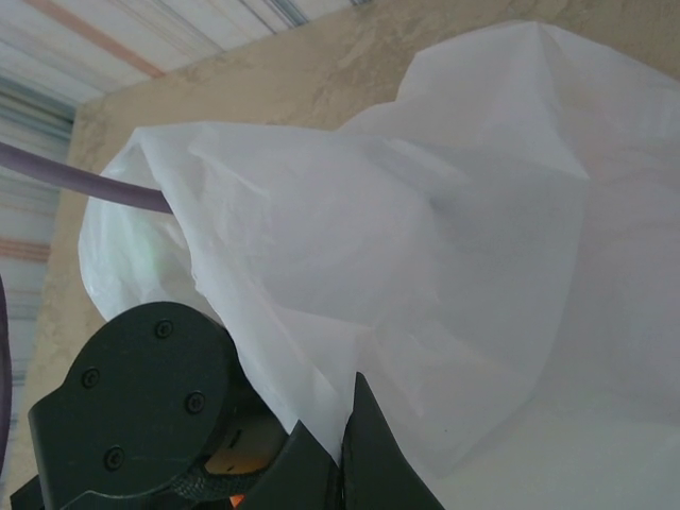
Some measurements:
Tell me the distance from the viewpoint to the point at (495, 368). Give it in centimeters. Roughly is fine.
31 cm
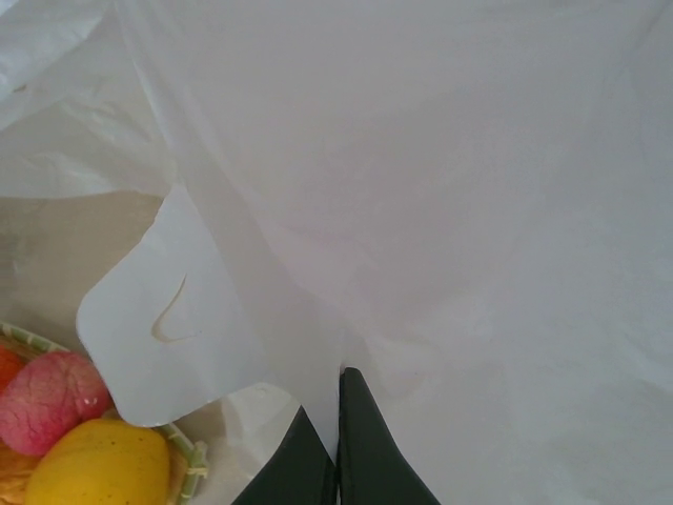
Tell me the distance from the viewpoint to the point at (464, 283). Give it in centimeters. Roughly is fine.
26 cm
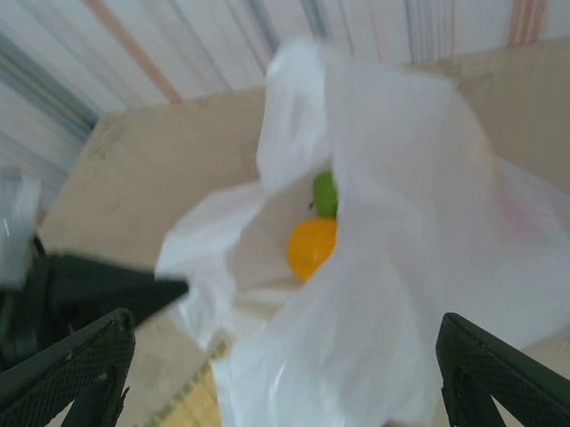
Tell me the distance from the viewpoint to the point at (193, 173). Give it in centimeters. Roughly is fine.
62 cm
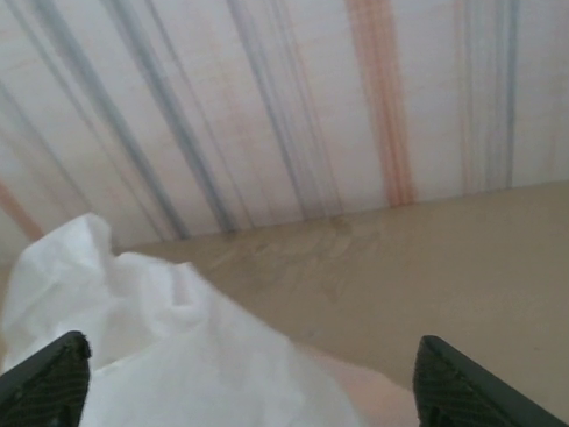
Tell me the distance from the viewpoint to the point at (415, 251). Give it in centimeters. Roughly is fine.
61 cm
